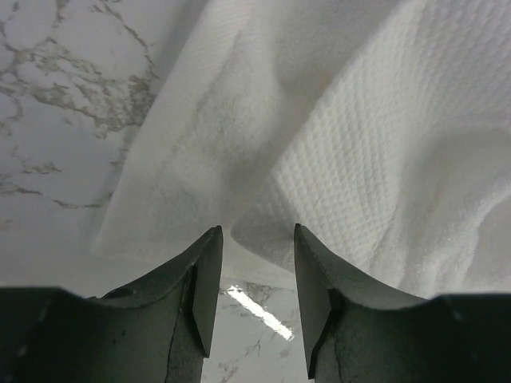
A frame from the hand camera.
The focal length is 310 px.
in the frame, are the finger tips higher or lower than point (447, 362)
higher
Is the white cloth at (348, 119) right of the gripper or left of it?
right
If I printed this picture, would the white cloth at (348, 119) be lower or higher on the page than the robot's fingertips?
higher
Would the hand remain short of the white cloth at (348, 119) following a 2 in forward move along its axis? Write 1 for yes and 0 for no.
0
